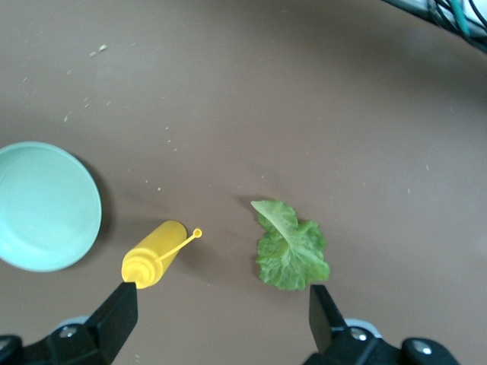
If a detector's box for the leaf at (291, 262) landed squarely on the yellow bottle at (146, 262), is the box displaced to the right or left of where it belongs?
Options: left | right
left
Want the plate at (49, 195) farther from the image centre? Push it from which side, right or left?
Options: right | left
right
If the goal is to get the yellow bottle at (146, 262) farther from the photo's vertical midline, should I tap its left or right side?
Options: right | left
right
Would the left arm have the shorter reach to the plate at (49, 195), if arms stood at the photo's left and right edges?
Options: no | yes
yes
